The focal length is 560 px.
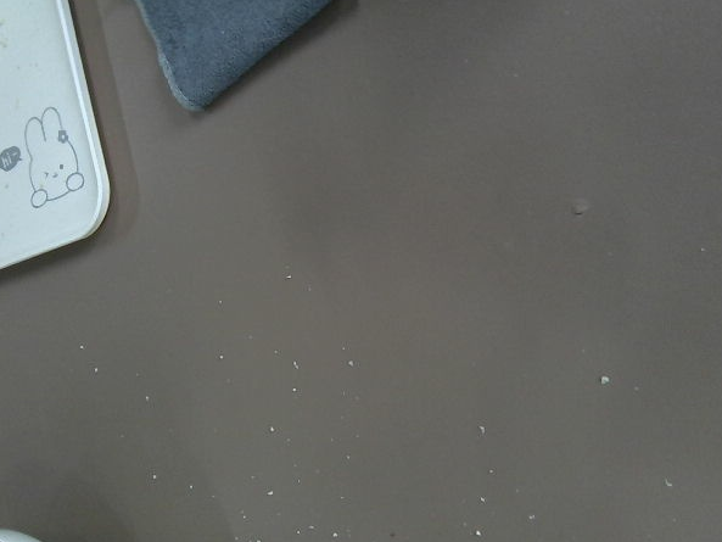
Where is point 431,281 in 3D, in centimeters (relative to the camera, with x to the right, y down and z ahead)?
(3.6, 0.6, 28.4)

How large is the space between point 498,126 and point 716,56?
88 mm

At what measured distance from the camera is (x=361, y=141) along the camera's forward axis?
29.4cm

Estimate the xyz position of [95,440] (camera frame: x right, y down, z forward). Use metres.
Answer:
(-0.194, 0.124, 0.409)

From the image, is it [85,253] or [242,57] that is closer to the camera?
[242,57]

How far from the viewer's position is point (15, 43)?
40.6cm

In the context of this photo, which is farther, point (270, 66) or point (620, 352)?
point (270, 66)

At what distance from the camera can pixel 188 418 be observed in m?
0.37

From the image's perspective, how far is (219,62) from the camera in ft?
1.03

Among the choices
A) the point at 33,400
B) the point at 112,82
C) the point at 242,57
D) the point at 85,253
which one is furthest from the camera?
the point at 33,400

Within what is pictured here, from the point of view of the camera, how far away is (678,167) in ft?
0.76

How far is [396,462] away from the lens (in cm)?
30.2

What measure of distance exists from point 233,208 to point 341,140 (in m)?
0.08

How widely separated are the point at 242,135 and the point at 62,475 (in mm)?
304

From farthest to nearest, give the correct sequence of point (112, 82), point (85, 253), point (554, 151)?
point (85, 253)
point (112, 82)
point (554, 151)

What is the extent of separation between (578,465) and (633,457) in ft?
0.08

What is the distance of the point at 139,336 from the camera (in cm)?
37.9

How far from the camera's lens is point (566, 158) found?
0.25 metres

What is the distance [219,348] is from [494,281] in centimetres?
17.7

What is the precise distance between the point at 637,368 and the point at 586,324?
2.8 centimetres

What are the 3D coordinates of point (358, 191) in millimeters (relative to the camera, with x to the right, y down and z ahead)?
(-1, -42, 297)

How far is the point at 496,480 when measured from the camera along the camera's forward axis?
0.913 feet

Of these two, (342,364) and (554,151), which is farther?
(342,364)
